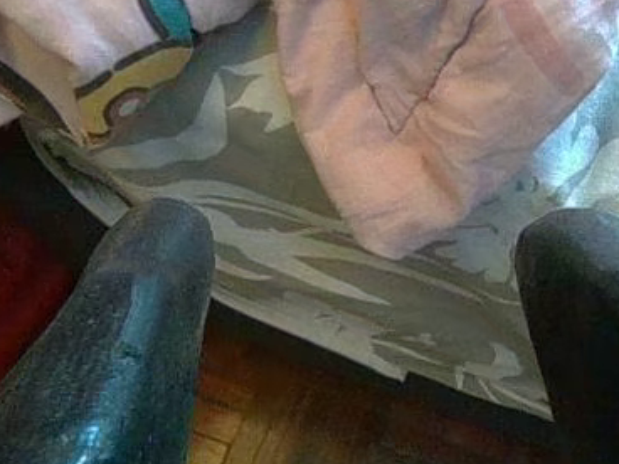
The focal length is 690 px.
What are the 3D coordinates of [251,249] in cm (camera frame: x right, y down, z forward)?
(-3.2, 1.0, 38.1)

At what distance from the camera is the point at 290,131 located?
0.285 meters

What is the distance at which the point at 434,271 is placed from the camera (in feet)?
1.096

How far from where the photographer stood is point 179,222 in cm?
9.5

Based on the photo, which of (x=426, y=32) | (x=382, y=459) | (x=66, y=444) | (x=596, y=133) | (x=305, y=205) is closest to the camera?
(x=66, y=444)

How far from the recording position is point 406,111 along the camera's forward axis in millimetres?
245

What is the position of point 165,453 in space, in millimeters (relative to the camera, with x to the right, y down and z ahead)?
(-15, 23, 73)

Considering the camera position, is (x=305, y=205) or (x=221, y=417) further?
(x=221, y=417)

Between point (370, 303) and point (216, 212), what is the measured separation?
0.102m

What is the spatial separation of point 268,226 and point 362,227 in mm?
106

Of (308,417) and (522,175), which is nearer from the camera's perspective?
(522,175)

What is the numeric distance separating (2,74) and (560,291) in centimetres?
25.8

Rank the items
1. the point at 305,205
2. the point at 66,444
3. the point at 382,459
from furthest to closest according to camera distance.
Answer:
the point at 382,459, the point at 305,205, the point at 66,444

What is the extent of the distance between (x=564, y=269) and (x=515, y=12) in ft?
0.486

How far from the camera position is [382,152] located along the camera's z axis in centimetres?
25.2

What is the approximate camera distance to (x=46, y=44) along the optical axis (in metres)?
0.237

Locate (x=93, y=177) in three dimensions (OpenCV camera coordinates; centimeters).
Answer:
(-12.8, -3.2, 40.8)

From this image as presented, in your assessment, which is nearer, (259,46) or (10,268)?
(259,46)

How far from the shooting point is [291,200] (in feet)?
1.074

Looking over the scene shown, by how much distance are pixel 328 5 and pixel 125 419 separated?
215 millimetres

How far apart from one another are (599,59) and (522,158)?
0.041 metres

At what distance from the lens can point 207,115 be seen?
0.299 m

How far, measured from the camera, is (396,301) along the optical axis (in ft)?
1.252
